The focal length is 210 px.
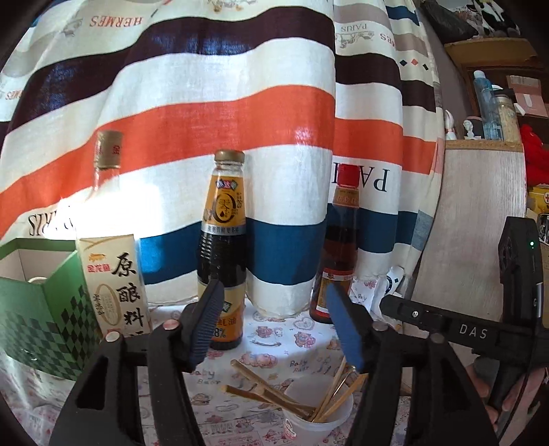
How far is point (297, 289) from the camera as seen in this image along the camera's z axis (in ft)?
0.721

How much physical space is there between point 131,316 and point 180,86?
0.245 m

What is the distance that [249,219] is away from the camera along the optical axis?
229 millimetres

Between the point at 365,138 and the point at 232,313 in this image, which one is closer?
the point at 232,313

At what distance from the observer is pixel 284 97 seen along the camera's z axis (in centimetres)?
17.4

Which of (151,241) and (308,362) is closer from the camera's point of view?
(151,241)

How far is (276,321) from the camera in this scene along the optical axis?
31.7 centimetres

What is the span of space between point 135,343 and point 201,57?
265 mm

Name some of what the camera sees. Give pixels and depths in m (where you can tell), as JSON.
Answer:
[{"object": "cup", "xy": [319, 422]}, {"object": "striped curtain", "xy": [206, 120], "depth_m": 0.202}]

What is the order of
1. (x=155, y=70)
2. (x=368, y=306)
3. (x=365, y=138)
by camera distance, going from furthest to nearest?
(x=368, y=306)
(x=365, y=138)
(x=155, y=70)

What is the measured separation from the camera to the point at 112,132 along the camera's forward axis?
13.2cm

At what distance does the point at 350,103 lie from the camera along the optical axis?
276 mm

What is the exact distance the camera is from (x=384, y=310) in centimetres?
15.3

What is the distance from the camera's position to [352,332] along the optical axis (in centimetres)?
8.1

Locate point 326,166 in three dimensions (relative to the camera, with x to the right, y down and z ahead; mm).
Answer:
(56, -65, 208)

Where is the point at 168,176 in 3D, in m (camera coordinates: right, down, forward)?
(-0.111, -0.056, 0.200)

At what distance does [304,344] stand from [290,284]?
0.388 ft

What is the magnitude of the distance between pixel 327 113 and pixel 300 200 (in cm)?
9.7
